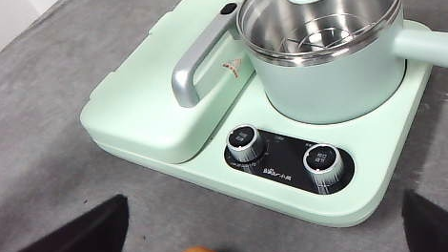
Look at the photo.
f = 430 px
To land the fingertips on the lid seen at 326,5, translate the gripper 2 inches right, 1 inch up and 12 inches forward.
